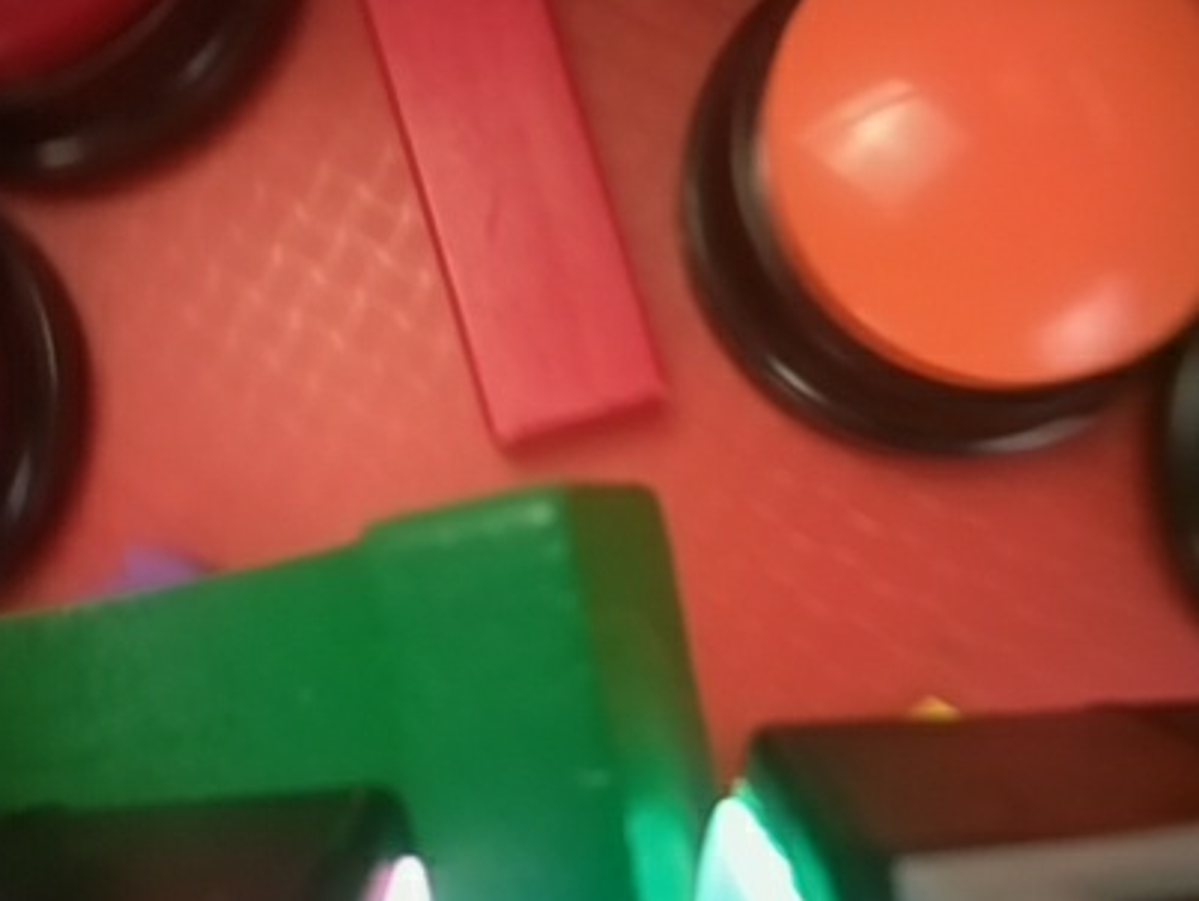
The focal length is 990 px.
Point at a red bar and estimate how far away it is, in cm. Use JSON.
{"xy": [523, 228], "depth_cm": 15.6}
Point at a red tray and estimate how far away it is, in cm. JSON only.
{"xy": [284, 395], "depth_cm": 16.7}
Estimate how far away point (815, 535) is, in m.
0.17
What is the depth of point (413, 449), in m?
0.17
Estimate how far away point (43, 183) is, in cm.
16.5
